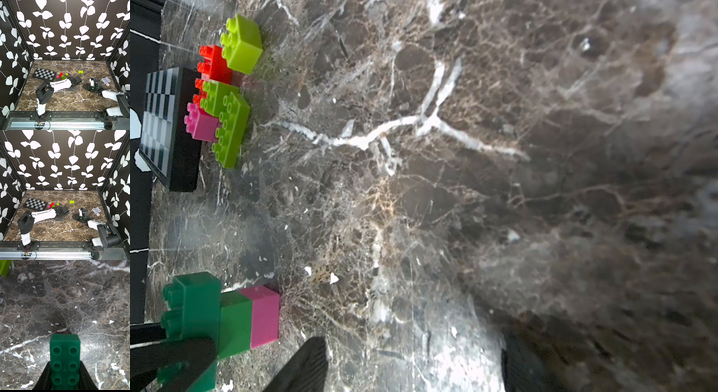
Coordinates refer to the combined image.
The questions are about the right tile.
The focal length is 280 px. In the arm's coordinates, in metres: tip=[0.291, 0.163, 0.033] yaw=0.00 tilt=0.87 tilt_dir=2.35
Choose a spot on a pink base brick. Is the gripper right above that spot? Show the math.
Pink base brick: at (265, 316)
Where the gripper would land: (451, 327)
Offset right in the picture ~ -0.149 m
Offset up in the picture ~ -0.023 m (as if seen from straight overhead; perspective puts the point's pixel above the landing spot)
Picture right, in the arm's axes = (cos(yaw), sin(yaw)) = (cos(0.00), sin(0.00)) = (1.000, 0.000)
Picture up, in the arm's axes = (-sin(yaw), cos(yaw)) = (0.000, 1.000)
Move = offset right * picture right + offset up * picture up = -0.149 * (1.000, 0.000) + (-0.023) * (0.000, 1.000) = (-0.149, -0.023) m
Target = tip + move = (0.291, 0.163) + (-0.149, -0.023) = (0.142, 0.140) m
Length of the move = sqrt((-0.149)**2 + (-0.023)**2) = 0.151 m
Lined up (within 0.02 m)? 0.151 >= 0.02, so no
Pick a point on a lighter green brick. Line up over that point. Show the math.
Lighter green brick: at (236, 324)
Where the gripper would land: (451, 327)
Offset right in the picture ~ -0.152 m
Offset up in the picture ~ -0.024 m
Picture right, in the arm's axes = (cos(yaw), sin(yaw)) = (cos(0.00), sin(0.00)) = (1.000, 0.000)
Picture up, in the arm's axes = (-sin(yaw), cos(yaw)) = (0.000, 1.000)
Move = offset right * picture right + offset up * picture up = -0.152 * (1.000, 0.000) + (-0.024) * (0.000, 1.000) = (-0.152, -0.024) m
Target = tip + move = (0.291, 0.163) + (-0.152, -0.024) = (0.139, 0.139) m
Length of the move = sqrt((-0.152)**2 + (-0.024)**2) = 0.154 m
Lined up to begin with (within 0.02 m)? 0.154 >= 0.02, so no
